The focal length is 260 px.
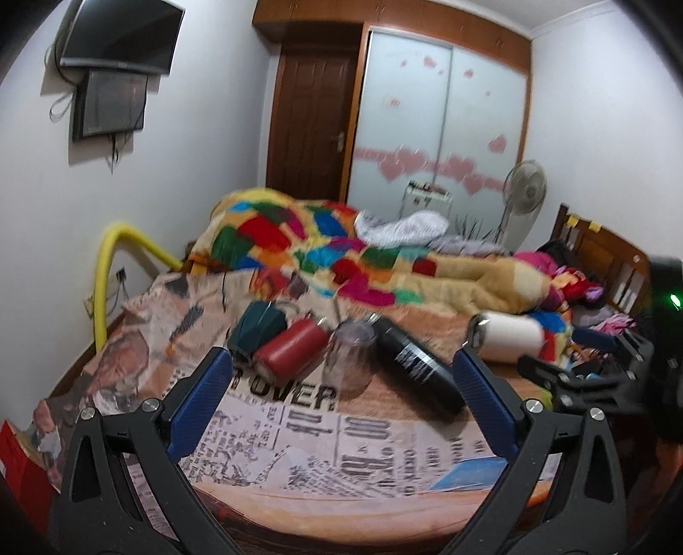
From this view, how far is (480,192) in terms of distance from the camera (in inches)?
79.69

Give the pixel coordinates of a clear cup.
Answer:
(348, 361)

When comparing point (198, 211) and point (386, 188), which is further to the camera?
point (386, 188)

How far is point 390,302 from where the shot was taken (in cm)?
70.4

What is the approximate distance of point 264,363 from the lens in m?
0.313

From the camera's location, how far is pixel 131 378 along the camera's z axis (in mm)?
329

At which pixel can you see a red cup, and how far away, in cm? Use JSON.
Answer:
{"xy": [293, 350], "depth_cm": 34.5}

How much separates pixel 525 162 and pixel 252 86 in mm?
2491

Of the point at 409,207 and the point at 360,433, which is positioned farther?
the point at 409,207

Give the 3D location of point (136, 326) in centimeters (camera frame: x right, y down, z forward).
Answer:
(-44.9, 11.1, 43.6)

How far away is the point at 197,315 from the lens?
0.599 meters

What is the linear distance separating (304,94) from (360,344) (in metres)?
2.851

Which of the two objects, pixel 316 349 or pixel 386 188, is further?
pixel 386 188

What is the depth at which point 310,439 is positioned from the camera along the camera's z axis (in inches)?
10.92

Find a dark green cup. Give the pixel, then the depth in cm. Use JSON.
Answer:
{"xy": [258, 327], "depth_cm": 35.9}

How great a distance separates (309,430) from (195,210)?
1830 millimetres

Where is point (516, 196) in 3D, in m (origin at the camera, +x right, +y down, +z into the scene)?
(1.253, -0.566, 1.521)

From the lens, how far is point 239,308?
0.625 m

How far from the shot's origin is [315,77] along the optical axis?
2.192 meters

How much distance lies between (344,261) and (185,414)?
77.8 cm
